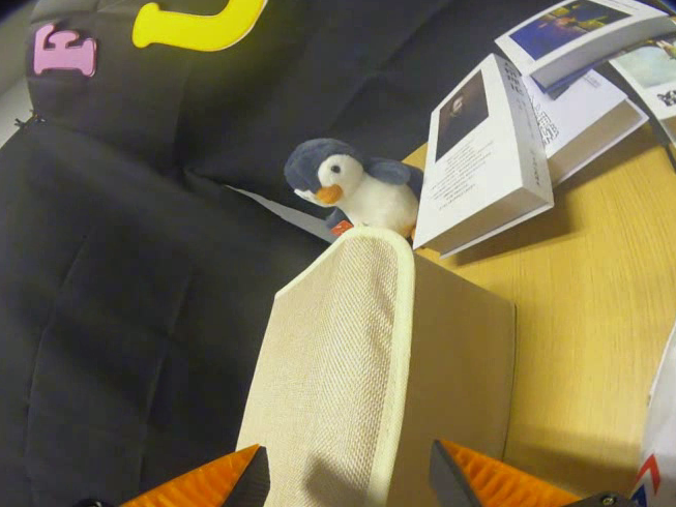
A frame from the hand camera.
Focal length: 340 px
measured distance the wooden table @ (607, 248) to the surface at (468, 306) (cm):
13.7
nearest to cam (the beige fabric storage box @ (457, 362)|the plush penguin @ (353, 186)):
beige fabric storage box
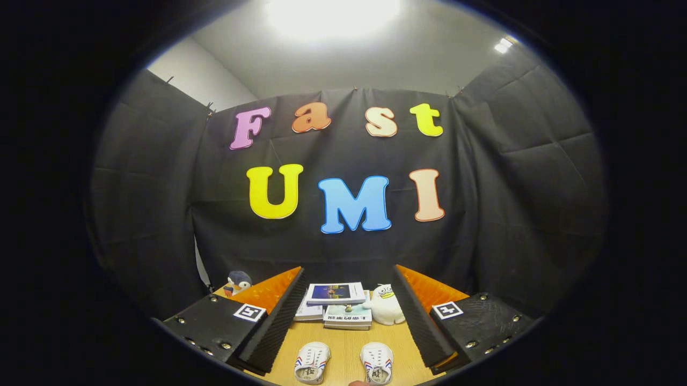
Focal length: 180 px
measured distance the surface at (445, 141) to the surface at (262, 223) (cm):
125.5
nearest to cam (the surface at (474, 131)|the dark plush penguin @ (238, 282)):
dark plush penguin @ (238, 282)
